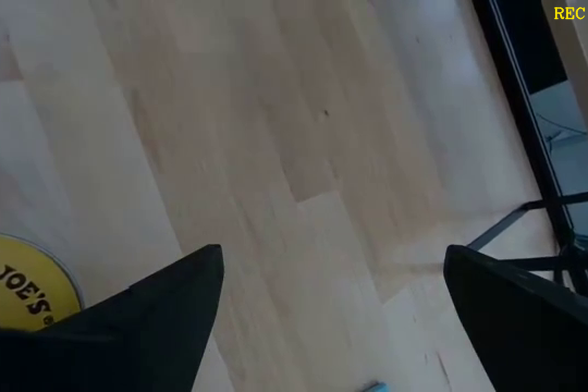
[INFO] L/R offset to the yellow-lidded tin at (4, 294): left: 7.6 centimeters
